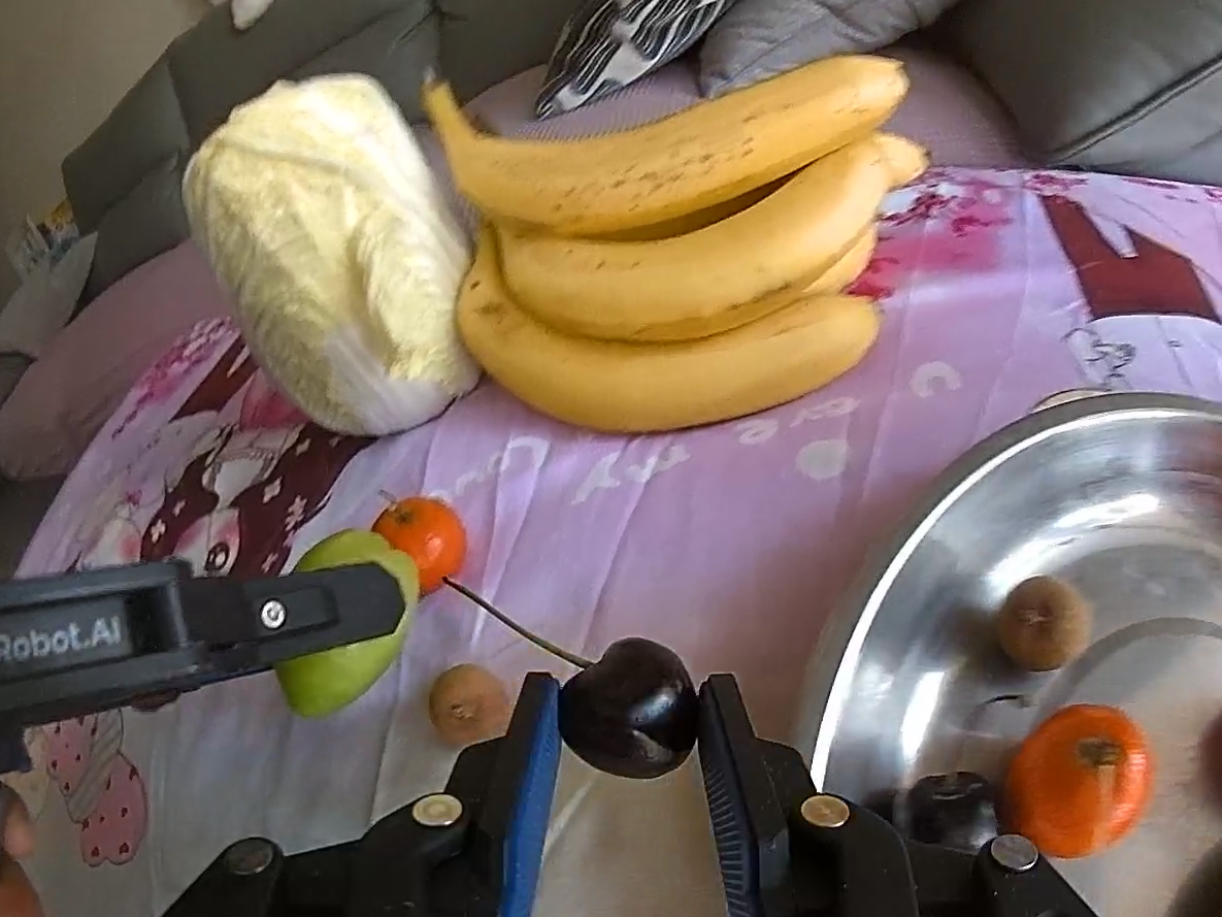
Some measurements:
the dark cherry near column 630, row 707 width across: 2.7 cm
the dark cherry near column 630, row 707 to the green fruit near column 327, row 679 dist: 8.6 cm
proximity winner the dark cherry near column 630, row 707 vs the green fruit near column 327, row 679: the dark cherry
